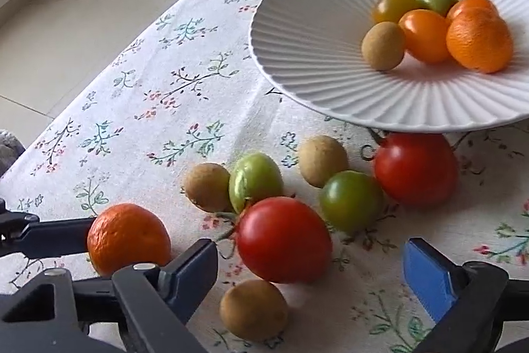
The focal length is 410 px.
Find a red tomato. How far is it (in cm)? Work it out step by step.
Position in the image: (283, 242)
Endpoints: (235, 240), (331, 240)
Span in pixels = 331 - 235 = 96 px
Real span ~ 3.7 cm
Distance from the camera = focal length * real span / span in pixels = 410 * 3.7 / 96 = 15.8 cm
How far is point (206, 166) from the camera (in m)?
0.194
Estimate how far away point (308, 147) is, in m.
0.189
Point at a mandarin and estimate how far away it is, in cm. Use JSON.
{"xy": [127, 234], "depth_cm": 16.0}
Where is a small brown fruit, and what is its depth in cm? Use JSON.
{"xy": [252, 306], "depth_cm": 14.3}
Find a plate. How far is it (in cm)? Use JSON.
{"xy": [310, 24], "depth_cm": 24.5}
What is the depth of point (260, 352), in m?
0.150
